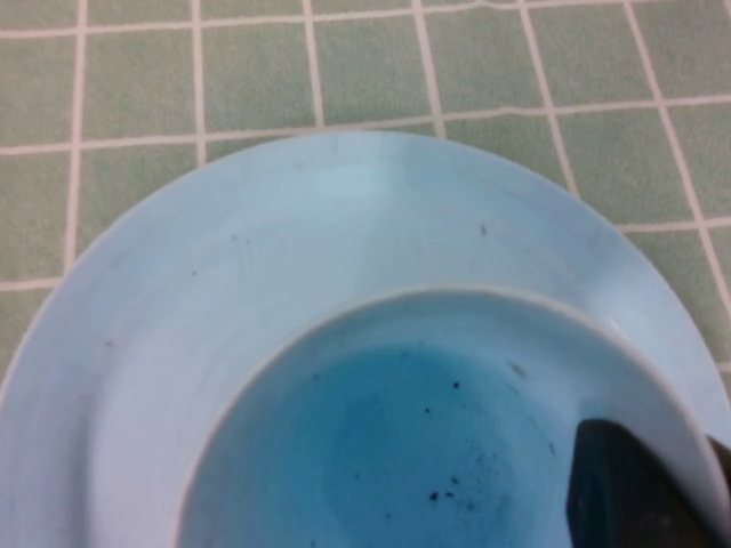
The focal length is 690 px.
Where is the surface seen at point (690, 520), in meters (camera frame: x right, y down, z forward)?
(0.040, 0.029, 0.084)

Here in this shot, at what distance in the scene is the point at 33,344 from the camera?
18.6 cm

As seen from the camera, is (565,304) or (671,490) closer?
(671,490)

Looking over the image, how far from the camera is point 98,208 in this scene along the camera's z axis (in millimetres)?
217

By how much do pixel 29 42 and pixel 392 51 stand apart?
0.413 ft

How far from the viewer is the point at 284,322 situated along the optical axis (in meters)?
0.200

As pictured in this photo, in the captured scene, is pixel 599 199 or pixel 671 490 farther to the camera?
pixel 599 199

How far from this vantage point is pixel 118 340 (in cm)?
19.4

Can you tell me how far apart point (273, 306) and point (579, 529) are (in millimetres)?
114

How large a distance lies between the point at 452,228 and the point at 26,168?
0.448ft

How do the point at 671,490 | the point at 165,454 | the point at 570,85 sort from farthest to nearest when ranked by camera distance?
1. the point at 570,85
2. the point at 165,454
3. the point at 671,490

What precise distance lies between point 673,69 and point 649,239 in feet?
0.233

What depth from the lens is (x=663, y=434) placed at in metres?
0.107

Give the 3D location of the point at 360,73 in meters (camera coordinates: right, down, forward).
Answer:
(0.001, -0.072, 0.240)

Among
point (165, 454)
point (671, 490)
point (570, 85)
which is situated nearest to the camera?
point (671, 490)

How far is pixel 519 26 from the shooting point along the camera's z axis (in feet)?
0.821

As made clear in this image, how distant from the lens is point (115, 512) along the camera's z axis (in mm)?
180

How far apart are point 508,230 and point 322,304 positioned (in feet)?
0.196

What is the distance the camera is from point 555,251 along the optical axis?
20.3cm

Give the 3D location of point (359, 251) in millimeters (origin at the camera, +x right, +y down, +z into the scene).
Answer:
(1, -9, 208)

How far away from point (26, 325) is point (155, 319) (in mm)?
39

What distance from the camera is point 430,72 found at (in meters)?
0.241
